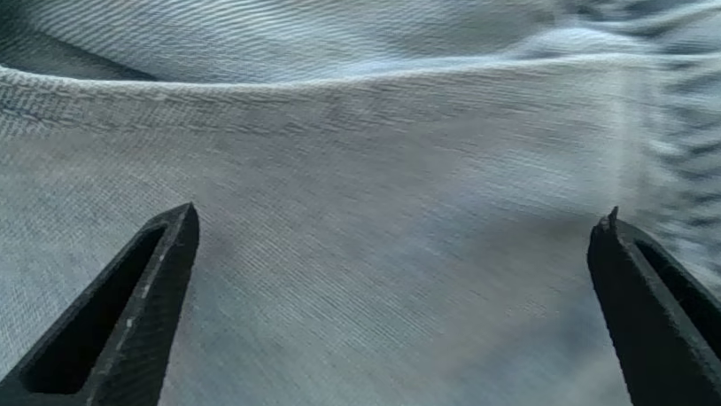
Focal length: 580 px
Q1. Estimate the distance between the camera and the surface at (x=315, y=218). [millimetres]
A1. 150

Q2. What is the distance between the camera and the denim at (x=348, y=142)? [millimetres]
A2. 148

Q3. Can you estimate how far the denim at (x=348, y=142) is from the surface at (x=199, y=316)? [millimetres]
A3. 58

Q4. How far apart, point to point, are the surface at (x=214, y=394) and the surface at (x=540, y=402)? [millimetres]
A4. 83

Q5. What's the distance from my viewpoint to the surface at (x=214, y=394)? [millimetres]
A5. 143

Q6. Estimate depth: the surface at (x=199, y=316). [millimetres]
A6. 143

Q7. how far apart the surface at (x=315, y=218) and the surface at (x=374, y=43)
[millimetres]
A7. 50

